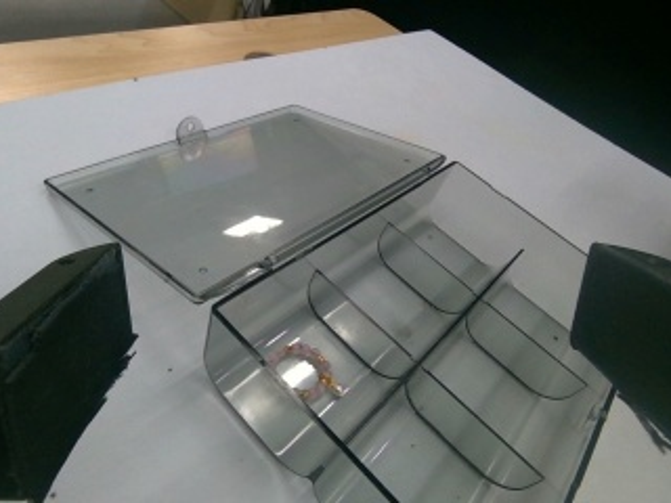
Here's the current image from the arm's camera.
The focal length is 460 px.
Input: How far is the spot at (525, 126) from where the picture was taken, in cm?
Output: 45.0cm from the camera.
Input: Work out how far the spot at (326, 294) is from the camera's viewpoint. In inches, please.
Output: I'd say 8.9in.
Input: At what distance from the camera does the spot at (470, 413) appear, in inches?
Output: It's roughly 8.3in from the lens.
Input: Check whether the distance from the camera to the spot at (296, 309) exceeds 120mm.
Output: yes
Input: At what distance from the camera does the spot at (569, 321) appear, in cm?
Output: I'd say 27.0cm.
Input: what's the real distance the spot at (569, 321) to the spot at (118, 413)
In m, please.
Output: I'd say 0.240m.
